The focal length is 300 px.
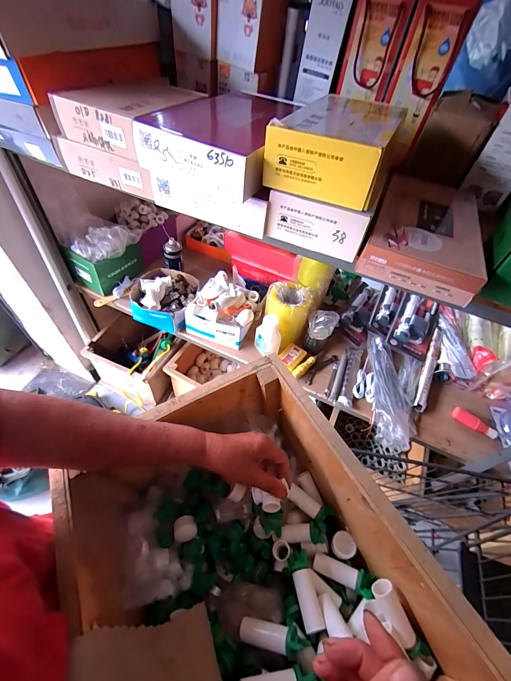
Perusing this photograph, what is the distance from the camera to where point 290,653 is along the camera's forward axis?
12.30 inches

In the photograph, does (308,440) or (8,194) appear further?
(8,194)

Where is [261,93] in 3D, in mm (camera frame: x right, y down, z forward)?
(15, -592, 708)

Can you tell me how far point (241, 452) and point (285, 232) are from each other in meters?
0.386

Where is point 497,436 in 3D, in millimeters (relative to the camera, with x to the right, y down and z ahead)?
(706, 281, 862)

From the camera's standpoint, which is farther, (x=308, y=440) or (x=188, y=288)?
(x=188, y=288)

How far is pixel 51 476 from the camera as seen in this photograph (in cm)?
34.0

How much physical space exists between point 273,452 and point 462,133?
2.566 feet

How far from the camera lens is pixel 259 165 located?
1.534 ft

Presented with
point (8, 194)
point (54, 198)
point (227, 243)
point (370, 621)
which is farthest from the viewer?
point (227, 243)

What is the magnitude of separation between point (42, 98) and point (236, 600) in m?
0.898

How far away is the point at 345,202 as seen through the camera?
1.486ft

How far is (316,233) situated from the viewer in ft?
1.688

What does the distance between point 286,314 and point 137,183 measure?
1.654 feet

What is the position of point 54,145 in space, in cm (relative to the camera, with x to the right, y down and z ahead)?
(-42.6, -41.3, 62.6)

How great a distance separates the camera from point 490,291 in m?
0.494

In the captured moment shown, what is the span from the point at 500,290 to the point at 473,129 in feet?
1.346

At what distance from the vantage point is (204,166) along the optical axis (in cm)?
47.2

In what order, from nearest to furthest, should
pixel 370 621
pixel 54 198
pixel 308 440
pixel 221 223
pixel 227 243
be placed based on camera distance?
1. pixel 370 621
2. pixel 308 440
3. pixel 221 223
4. pixel 54 198
5. pixel 227 243

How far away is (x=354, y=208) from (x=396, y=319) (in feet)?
2.372

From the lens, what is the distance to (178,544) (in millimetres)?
413

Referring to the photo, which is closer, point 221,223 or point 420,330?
point 221,223

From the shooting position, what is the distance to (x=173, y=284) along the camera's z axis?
105.5 cm
